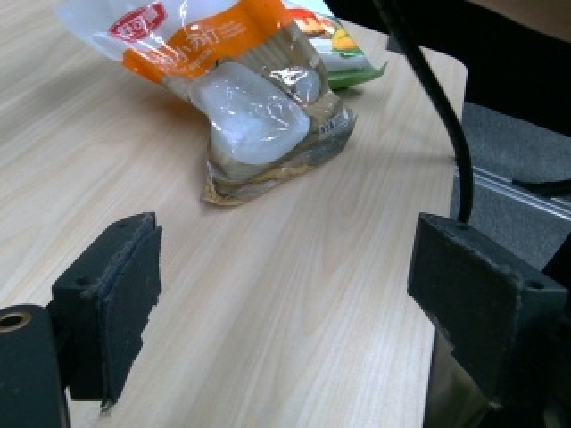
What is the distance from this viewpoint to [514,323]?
72 millimetres

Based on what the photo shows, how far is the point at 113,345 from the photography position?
0.068 metres

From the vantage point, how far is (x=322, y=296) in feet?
0.757

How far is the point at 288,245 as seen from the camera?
0.249 meters

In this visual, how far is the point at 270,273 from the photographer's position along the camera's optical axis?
0.233 meters

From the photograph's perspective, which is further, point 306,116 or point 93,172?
point 306,116

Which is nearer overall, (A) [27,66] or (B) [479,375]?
(B) [479,375]

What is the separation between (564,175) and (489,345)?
1681 mm

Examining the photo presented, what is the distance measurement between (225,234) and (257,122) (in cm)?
8.0

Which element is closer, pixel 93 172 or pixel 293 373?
pixel 293 373

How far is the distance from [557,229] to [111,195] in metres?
1.406

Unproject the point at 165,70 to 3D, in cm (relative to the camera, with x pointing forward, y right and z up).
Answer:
(25.9, -8.3, 9.9)

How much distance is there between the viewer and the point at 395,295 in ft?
0.794

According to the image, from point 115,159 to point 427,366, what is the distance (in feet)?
0.775

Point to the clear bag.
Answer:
(257, 106)

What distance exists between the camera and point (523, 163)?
1.462 m

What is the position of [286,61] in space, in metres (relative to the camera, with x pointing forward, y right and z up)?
(0.301, 0.000, 0.118)

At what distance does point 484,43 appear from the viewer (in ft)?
4.179
